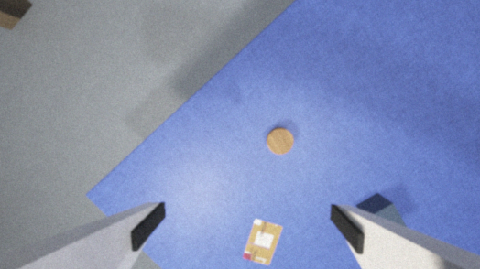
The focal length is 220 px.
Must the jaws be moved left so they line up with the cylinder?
nope
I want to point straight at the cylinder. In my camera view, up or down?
up
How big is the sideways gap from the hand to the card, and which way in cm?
2.6 cm right
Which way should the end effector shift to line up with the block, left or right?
right
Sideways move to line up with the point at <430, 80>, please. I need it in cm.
29.4 cm right
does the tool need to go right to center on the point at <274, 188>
yep
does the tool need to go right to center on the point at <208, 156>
nope
